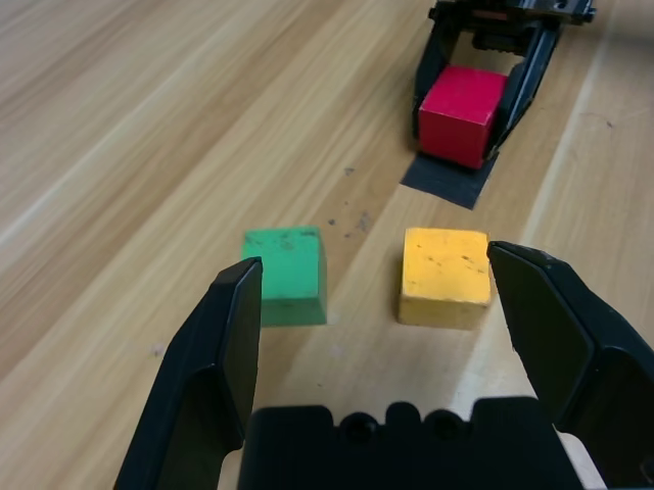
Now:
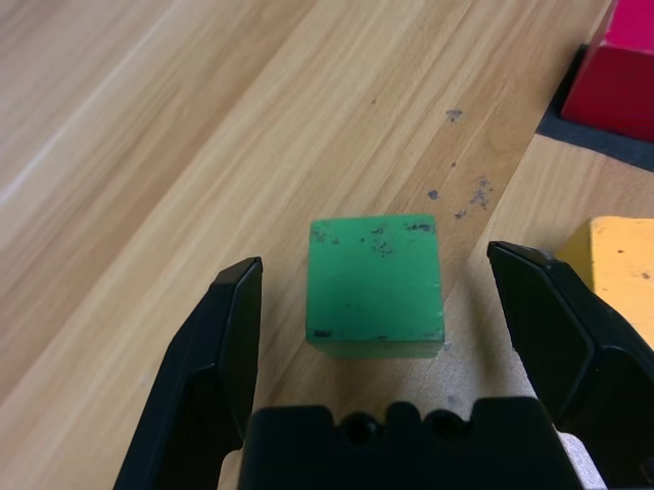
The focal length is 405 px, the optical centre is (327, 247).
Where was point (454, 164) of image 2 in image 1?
[346, 203]
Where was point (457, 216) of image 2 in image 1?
[346, 236]
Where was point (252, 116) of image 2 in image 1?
[213, 168]
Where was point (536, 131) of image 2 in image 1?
[400, 182]
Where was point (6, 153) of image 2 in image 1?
[24, 190]
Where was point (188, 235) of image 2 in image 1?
[163, 248]
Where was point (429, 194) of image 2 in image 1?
[329, 221]
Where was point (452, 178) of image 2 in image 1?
[345, 211]
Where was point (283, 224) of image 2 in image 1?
[231, 240]
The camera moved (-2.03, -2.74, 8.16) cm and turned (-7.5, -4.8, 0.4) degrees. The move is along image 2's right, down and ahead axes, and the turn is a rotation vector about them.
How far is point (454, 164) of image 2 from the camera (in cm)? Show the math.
Match in image 1: (346, 203)
Lens distortion: small
With the camera's turn undone = (346, 203) rotated by (7.5, 4.8, -0.4) degrees = (381, 147)
Disparity in x = 381 - 454 = -73 px
Pixels from centre = 381 - 327 = 54 px
Depth = (focal length × move right - pixels from centre × move ahead) / disparity = (405 × (-2.03) - 54 × 8.16) / (-73) = (-822.15 - 440.64) / (-73) = -1262.79 / (-73) = 17.3 cm
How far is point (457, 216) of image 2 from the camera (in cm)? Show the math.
Match in image 1: (346, 236)
Lens distortion: small
With the camera's turn undone = (346, 236) rotated by (7.5, 4.8, -0.4) degrees = (380, 182)
Disparity in x = 380 - 457 = -77 px
Pixels from centre = 380 - 327 = 53 px
Depth = (focal length × move right - pixels from centre × move ahead) / disparity = (405 × (-2.03) - 53 × 8.16) / (-77) = (-822.15 - 432.48) / (-77) = -1254.63 / (-77) = 16.3 cm
